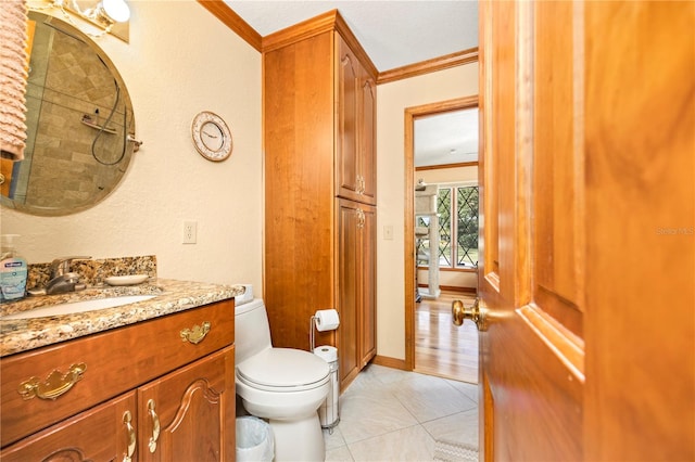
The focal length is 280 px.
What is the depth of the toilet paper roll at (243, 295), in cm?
147.9
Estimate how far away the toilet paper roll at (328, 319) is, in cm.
157.6
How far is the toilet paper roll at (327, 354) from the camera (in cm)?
156.5
